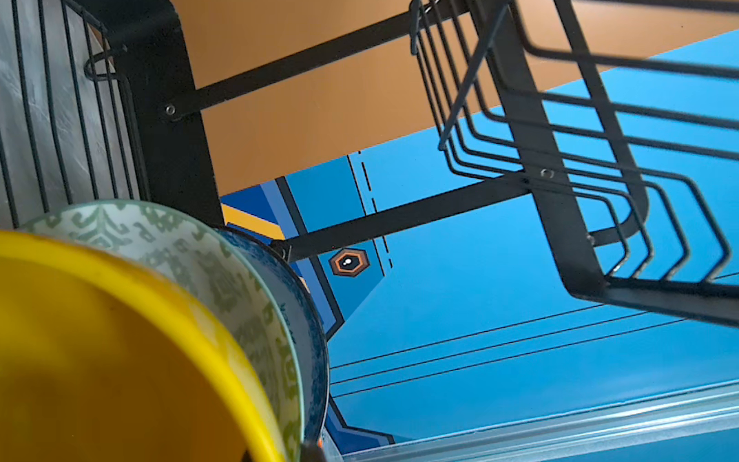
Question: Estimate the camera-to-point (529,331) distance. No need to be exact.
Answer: Somewhere near 68 centimeters.

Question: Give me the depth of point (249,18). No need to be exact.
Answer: I'd say 34 centimeters.

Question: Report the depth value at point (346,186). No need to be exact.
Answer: Approximately 47 centimeters.

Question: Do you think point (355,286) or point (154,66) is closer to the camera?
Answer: Going with point (154,66).

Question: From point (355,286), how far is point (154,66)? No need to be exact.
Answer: Close to 36 centimeters.

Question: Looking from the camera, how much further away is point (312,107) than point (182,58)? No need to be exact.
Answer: Around 14 centimeters, I think.

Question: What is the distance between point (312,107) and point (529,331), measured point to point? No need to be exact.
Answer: Roughly 44 centimeters in a straight line.

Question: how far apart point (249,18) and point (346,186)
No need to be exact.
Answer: It comes to 18 centimeters.

